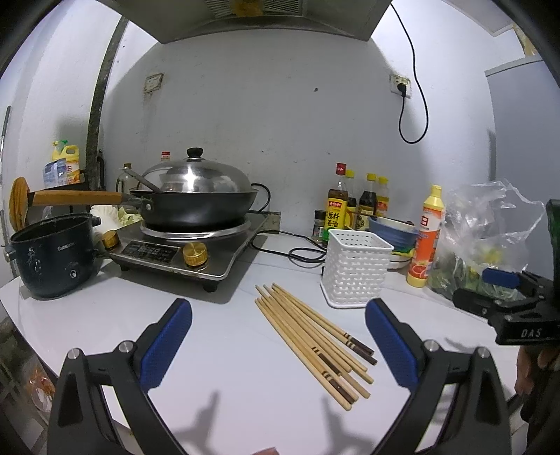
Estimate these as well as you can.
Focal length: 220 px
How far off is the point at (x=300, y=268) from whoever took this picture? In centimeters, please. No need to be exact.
50 cm.
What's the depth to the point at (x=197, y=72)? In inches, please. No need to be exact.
25 in.
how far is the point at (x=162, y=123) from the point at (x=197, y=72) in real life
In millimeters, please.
256 mm.
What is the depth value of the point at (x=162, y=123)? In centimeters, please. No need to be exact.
70 cm.
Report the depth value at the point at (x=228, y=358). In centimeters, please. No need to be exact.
23 cm.
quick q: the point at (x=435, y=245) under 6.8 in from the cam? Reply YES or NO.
NO.
